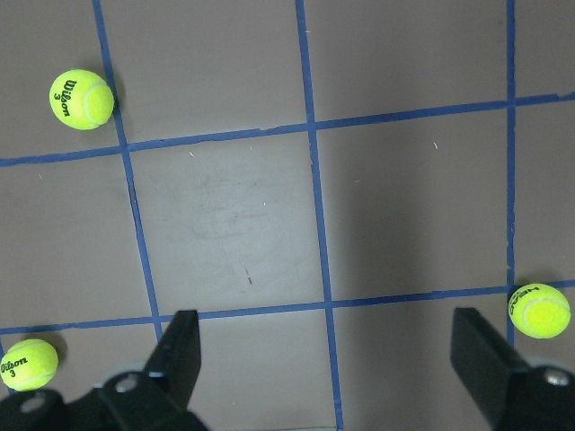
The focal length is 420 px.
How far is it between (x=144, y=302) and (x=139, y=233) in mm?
97

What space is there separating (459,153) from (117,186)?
43.2 cm

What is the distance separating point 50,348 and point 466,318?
1.987 ft

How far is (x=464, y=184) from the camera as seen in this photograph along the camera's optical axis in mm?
521

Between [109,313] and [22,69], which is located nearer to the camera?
[22,69]

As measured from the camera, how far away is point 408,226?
1.756 feet

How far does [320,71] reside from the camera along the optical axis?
1.637 ft

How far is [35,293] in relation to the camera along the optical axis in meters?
0.58

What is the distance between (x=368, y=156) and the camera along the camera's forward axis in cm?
51.8

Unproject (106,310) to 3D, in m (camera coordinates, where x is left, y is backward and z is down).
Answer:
(0.260, -0.578, 0.132)

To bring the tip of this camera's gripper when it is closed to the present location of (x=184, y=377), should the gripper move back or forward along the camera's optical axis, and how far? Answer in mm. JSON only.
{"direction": "back", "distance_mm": 34}

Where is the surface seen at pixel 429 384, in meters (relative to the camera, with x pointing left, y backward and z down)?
(-0.187, -0.581, 0.237)

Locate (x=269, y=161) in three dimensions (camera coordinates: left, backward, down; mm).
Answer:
(31, -524, -66)

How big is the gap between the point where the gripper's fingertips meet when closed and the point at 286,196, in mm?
380

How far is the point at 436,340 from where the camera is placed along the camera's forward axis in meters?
0.57

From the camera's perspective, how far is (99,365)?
59.7 cm

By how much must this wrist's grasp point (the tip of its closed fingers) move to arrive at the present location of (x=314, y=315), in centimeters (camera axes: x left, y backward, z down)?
(-1.4, -40.8, 9.8)

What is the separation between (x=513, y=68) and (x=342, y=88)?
20.0cm

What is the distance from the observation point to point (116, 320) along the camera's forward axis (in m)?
0.58

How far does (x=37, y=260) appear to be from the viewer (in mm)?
565

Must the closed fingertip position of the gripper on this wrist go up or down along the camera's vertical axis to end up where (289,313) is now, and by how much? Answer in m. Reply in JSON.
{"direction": "down", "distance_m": 0.096}

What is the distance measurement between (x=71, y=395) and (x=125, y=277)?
0.683ft

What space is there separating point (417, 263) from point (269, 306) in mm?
204

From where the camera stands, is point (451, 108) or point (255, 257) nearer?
point (451, 108)

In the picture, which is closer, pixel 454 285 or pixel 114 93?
pixel 114 93
